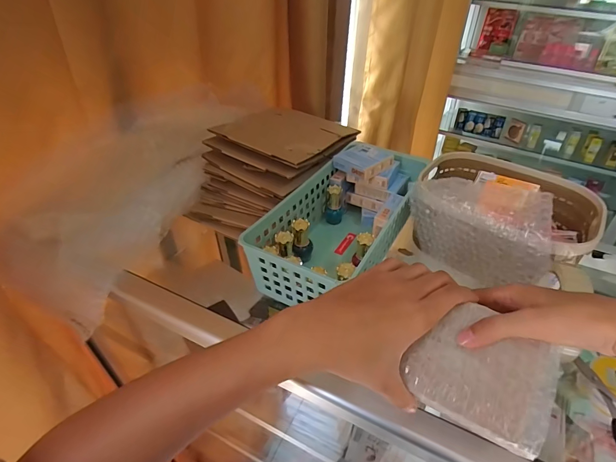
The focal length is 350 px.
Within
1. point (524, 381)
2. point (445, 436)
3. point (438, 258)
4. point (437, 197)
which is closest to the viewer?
point (524, 381)

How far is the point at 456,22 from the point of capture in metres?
1.238

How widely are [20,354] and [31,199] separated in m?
0.211

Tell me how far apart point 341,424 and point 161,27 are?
66.8cm

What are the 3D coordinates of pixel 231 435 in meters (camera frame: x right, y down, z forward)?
(-0.231, 0.637, 1.104)

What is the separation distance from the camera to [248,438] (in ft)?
3.733

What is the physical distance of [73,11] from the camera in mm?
483

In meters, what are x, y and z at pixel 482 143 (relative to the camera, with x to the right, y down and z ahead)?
(0.921, -0.456, 1.728)

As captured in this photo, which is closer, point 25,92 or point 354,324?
point 354,324

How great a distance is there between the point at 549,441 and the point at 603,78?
1.479m

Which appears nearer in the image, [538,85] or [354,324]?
[354,324]

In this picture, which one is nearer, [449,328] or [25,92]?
[449,328]

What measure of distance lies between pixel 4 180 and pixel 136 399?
41.8 cm

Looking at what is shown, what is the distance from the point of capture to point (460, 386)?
0.249 metres

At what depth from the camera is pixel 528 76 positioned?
144.5 centimetres

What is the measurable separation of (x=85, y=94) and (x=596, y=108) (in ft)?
5.488

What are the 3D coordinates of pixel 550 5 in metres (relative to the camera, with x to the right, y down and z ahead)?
(1.082, -1.003, 1.439)

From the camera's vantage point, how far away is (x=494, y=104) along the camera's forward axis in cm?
162.7

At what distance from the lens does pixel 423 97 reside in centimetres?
129.8

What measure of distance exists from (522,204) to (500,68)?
1.503m

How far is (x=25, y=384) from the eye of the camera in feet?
1.782

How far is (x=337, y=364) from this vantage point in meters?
0.246

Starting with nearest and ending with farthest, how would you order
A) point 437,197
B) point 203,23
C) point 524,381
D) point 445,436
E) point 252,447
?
point 524,381 < point 445,436 < point 437,197 < point 203,23 < point 252,447
